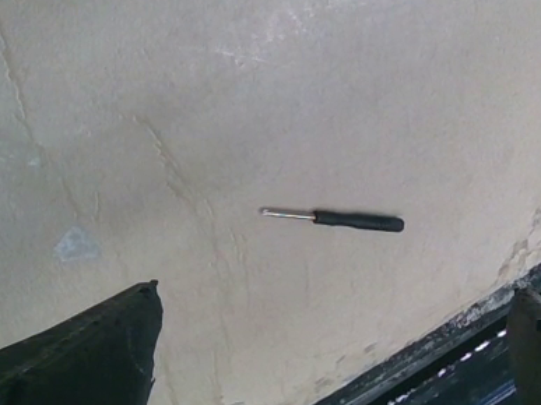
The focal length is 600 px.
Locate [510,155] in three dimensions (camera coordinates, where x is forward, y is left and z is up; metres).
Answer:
(0.327, -0.137, 0.027)

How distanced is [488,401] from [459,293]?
120 mm

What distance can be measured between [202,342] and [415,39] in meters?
0.185

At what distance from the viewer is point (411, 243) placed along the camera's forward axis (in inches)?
13.16

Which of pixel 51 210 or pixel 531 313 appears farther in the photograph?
pixel 51 210

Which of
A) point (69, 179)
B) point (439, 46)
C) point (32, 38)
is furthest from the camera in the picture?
point (439, 46)

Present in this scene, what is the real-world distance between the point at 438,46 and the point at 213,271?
0.152 meters

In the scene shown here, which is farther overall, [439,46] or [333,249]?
[333,249]

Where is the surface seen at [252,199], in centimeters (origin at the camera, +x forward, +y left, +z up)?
(28.4, 0.7, 0.2)

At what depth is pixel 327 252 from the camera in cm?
31.6

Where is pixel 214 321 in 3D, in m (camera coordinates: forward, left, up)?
(0.313, 0.027, -0.061)

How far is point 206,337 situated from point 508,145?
19.3 cm

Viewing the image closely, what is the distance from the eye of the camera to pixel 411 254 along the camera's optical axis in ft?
1.111

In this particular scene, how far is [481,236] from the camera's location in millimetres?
352

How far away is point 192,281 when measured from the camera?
0.296 m

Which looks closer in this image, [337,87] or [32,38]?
[32,38]

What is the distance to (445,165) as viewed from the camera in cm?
31.3

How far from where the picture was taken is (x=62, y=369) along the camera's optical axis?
0.338ft

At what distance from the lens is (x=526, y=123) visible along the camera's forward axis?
319 millimetres

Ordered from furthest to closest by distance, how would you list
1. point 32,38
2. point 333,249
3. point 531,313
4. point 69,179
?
point 333,249
point 69,179
point 32,38
point 531,313

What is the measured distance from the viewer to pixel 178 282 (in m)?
0.293

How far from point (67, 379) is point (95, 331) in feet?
0.038

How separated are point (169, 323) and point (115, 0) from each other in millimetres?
154
